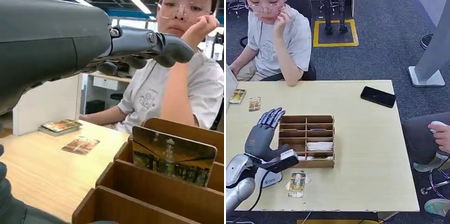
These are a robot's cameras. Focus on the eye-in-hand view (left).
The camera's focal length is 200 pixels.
camera range to the spot at pixel (137, 138)	13.0cm
the spot at pixel (112, 116) camera range	86.8cm
viewer distance to the spot at pixel (3, 141)	42.7cm
camera depth of the spot at pixel (51, 208)	26.3cm
the spot at pixel (150, 168) depth estimate	13.6cm
the spot at pixel (3, 141) distance from the spot at pixel (137, 138)	37.6cm
